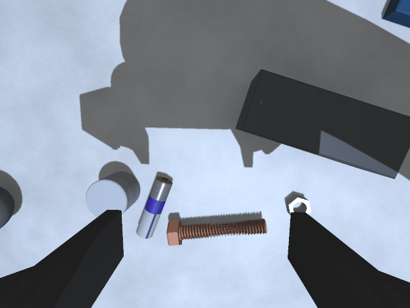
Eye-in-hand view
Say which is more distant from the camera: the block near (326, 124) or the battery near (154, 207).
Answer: battery
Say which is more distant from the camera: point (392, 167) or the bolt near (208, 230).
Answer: bolt near (208, 230)
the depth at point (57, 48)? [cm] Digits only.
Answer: 16.5
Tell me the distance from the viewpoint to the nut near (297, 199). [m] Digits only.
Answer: 0.163
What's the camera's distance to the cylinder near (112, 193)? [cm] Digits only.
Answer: 14.9
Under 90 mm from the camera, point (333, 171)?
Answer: nope
